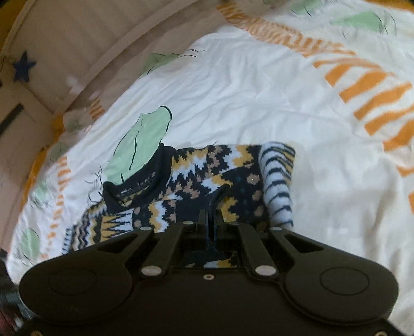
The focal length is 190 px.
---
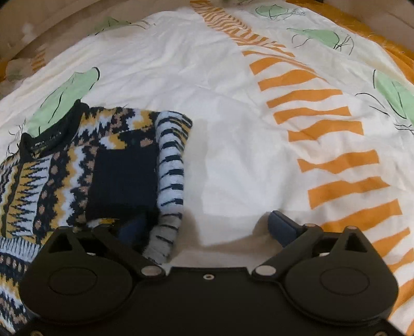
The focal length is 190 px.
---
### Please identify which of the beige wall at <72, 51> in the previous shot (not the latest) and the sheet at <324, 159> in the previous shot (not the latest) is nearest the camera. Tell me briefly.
It's the sheet.

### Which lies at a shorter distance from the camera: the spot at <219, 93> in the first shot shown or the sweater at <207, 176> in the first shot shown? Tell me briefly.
The sweater at <207, 176> in the first shot shown is closest.

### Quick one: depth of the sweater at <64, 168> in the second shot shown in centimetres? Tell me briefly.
16.5 cm from the camera.

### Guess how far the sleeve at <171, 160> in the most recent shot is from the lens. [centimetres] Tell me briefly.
Maybe 14.6 cm.

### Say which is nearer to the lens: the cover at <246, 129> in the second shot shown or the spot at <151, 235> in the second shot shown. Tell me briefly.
It looks like the spot at <151, 235> in the second shot shown is nearer.

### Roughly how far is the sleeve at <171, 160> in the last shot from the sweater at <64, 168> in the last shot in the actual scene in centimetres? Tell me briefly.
Approximately 12.5 cm.

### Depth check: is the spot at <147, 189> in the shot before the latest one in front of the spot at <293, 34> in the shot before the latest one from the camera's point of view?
Yes.

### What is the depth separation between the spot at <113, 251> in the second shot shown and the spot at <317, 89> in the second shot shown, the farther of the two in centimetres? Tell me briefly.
Estimated 11.1 cm.

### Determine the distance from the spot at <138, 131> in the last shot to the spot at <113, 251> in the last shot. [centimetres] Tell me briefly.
About 13.9 cm, straight-line.

